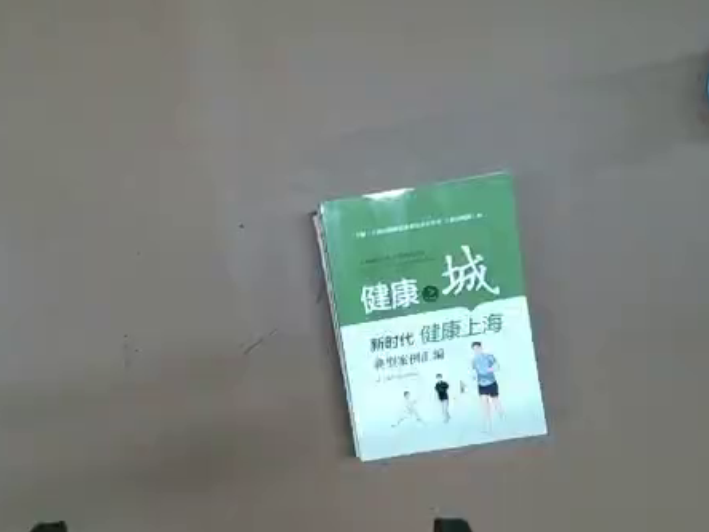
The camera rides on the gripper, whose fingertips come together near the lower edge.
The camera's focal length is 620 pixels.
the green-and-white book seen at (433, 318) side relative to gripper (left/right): Right
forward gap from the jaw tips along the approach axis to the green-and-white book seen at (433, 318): 408 millimetres
